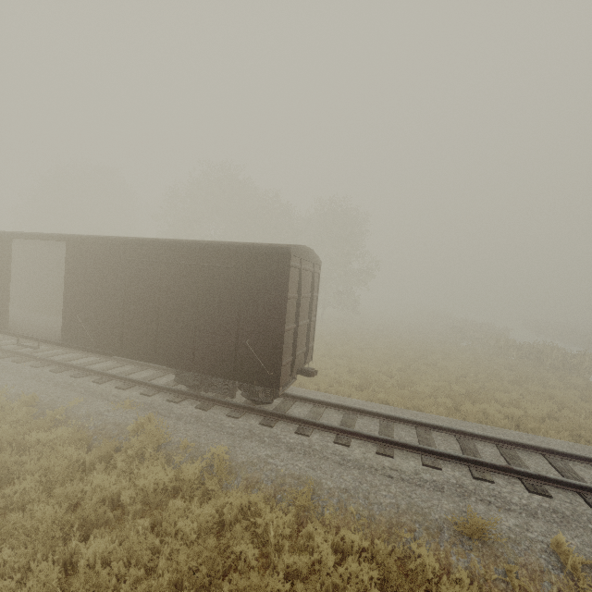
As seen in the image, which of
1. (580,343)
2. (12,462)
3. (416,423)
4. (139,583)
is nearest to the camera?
(139,583)

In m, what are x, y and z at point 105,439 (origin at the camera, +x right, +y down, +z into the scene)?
(-4.60, 3.48, 7.16)

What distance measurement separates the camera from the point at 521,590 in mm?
4594

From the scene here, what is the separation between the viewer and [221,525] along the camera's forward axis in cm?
544

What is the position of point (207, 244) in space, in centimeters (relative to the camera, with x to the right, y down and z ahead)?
(-244, -142, 817)

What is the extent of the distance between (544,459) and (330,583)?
6683mm

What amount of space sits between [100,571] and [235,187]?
30.7 meters

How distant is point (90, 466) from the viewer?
6.55 m

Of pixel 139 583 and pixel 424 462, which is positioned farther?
pixel 424 462

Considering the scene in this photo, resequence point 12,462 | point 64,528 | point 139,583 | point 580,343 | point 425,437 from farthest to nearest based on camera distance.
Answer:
point 580,343 → point 425,437 → point 12,462 → point 64,528 → point 139,583

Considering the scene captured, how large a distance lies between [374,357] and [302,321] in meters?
11.2

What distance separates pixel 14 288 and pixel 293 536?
18796 mm

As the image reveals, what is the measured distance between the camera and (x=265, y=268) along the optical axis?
771cm

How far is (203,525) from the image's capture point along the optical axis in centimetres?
504

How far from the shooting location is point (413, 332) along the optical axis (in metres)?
30.9

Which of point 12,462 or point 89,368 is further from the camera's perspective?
point 89,368

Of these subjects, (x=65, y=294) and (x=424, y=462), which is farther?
(x=65, y=294)

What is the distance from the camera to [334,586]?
440 centimetres

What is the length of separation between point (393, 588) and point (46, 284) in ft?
60.0

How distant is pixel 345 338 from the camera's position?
984 inches

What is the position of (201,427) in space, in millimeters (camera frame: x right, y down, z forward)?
(-2546, 3540, 7949)

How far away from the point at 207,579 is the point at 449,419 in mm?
8578
